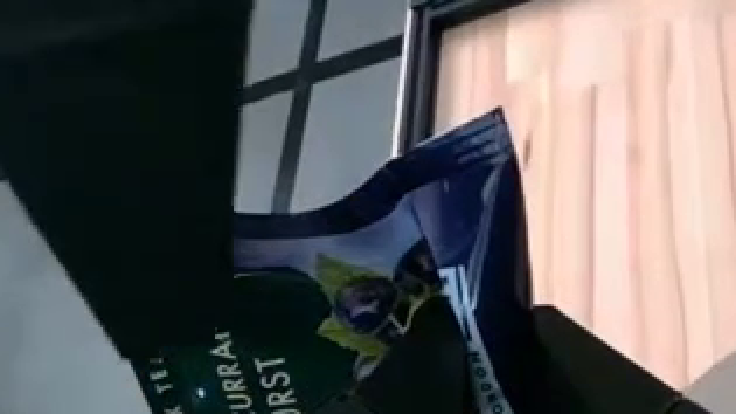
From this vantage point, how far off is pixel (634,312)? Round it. Roughly 44 centimetres
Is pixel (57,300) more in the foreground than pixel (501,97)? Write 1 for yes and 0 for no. 0
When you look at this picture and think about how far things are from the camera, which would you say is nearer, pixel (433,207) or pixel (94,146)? Pixel (94,146)
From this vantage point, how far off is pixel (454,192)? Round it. Roughly 10 centimetres
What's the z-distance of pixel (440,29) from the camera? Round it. Roughly 63 centimetres
